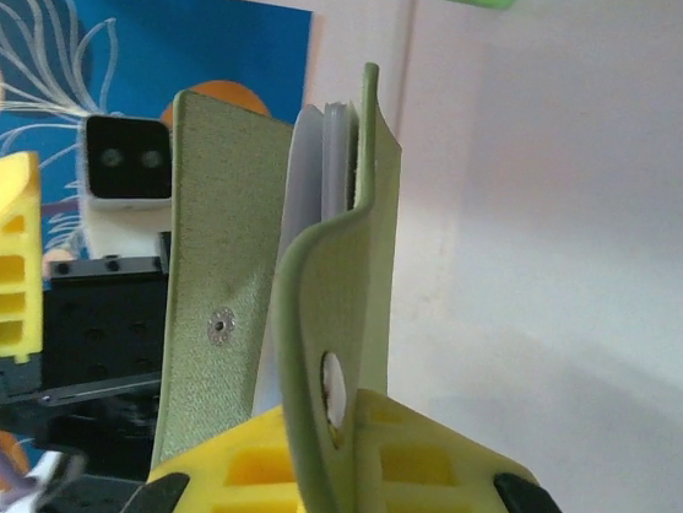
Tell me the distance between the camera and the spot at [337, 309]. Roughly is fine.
Around 7 cm
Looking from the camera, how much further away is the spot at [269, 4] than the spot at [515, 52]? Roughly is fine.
Around 28 cm
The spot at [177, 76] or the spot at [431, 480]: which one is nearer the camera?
The spot at [431, 480]
